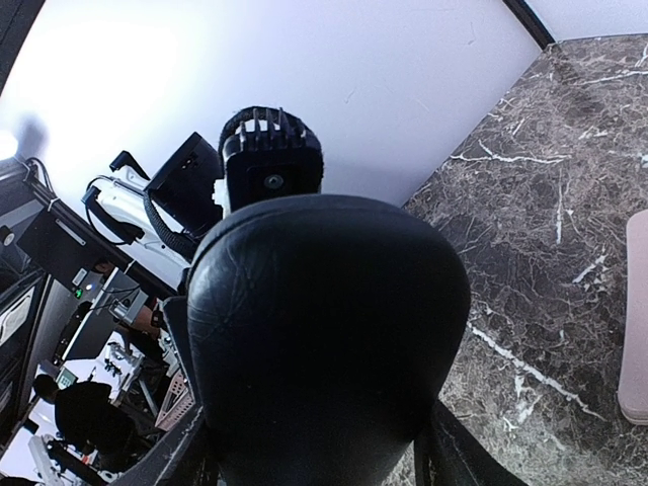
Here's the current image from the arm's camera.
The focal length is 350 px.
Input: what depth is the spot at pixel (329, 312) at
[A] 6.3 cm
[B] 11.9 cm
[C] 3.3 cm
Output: A
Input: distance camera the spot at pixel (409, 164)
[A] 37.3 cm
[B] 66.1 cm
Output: B
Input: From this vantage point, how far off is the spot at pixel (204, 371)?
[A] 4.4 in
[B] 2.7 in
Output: B
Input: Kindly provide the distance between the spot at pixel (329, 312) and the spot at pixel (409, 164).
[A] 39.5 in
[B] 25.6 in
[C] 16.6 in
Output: B
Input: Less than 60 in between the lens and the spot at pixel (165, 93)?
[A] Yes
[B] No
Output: A
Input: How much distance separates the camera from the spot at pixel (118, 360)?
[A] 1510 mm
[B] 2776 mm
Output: B
